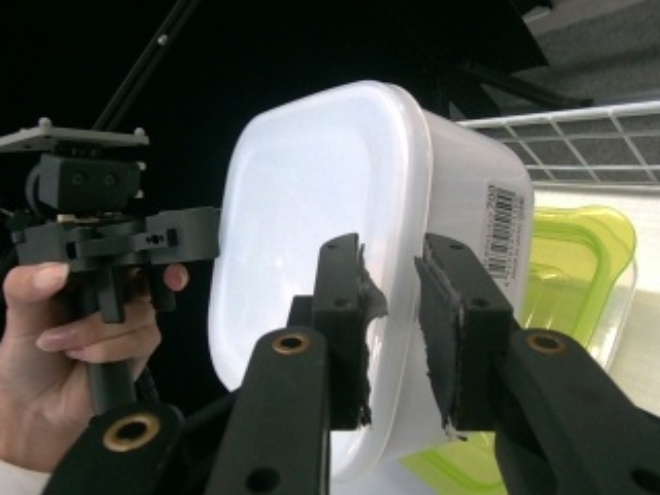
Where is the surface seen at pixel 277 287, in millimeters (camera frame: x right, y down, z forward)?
(-21, 16, 181)

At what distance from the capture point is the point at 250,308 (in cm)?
19.6

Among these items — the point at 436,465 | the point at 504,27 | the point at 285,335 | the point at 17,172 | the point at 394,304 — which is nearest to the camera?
the point at 285,335

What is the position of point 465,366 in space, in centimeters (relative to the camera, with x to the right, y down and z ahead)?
(2.2, 2.0, 7.3)

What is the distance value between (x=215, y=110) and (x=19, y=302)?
101.5 cm

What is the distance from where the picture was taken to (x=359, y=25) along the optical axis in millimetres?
1329

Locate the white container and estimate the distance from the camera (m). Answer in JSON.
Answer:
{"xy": [310, 186], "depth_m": 0.157}

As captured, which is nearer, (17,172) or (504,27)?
(17,172)

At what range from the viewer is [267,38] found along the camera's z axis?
120.7 cm

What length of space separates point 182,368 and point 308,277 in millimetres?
1188

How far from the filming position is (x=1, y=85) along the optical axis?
957 mm

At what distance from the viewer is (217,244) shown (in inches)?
8.45

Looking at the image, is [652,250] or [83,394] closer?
[652,250]

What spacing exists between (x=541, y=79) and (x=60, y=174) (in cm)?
161.8

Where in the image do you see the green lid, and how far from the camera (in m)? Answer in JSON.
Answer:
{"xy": [576, 256], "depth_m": 0.157}

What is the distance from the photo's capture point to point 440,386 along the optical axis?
0.264 ft

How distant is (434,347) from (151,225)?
17.1 cm

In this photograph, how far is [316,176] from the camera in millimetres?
151

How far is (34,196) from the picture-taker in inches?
10.54
